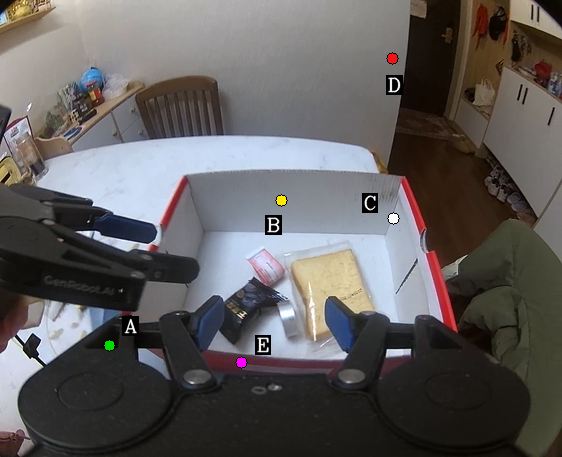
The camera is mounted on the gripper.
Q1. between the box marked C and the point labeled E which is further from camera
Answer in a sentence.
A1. Ranking the box marked C and the point labeled E by depth, the farther comes out as the box marked C.

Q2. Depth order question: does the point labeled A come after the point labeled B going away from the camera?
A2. no

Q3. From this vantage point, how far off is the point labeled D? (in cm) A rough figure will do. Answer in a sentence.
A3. The distance from the camera to the point labeled D comes out to 85 cm.

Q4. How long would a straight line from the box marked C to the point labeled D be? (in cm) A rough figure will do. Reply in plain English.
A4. Straight-line distance, the box marked C to the point labeled D: 100 cm.

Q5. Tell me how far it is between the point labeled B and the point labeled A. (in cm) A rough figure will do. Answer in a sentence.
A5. Between the point labeled B and the point labeled A, the distance is 28 cm.

